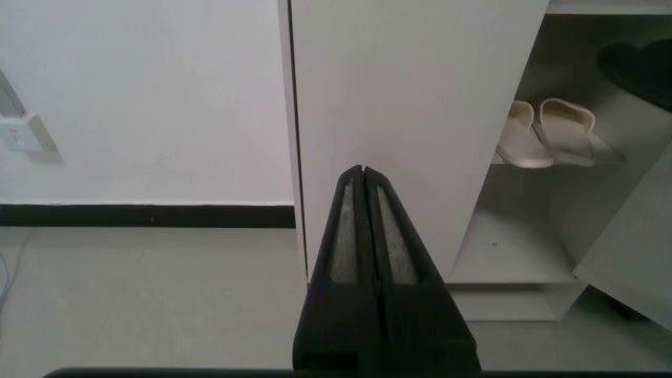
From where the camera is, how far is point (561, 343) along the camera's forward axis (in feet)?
2.370

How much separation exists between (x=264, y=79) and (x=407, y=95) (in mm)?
377

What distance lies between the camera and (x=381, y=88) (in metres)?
0.393

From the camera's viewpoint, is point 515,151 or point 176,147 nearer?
point 515,151

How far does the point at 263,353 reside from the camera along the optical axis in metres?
0.694

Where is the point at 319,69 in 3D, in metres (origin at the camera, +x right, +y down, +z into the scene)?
(-0.017, -0.133, 0.376)

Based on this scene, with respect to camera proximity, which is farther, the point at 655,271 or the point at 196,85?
the point at 196,85

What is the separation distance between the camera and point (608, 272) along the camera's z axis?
60.2cm

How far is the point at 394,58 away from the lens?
373 millimetres

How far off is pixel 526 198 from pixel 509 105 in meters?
0.474

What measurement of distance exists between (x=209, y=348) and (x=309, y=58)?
61.0 cm

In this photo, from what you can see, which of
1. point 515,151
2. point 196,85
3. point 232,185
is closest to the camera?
point 515,151

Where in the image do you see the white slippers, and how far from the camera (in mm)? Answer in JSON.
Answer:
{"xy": [550, 132], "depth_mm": 576}

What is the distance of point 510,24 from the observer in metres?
0.356

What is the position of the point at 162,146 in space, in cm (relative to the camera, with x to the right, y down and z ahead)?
(-38.9, -10.4, 77.7)

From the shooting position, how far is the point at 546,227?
746 millimetres

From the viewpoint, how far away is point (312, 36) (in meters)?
0.353

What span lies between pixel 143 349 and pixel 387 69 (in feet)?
2.324
